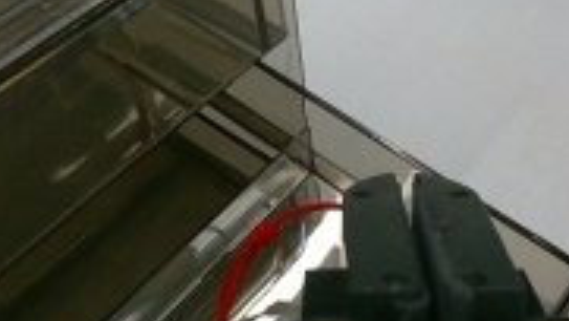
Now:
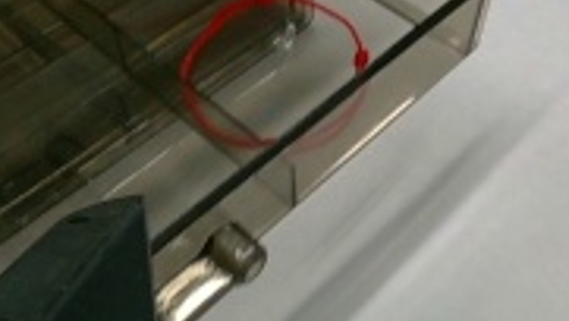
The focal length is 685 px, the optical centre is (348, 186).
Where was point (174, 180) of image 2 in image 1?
out of view
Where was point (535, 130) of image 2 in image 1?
out of view
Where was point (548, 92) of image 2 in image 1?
out of view
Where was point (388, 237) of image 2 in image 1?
out of view
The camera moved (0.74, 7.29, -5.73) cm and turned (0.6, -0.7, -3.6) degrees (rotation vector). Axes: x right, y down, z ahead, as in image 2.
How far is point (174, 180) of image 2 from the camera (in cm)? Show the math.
Match in image 1: out of view, so can't triangulate
Estimated depth ≈ 21.5 cm
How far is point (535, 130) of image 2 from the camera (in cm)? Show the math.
Match in image 1: out of view, so can't triangulate
Estimated depth ≈ 22.6 cm
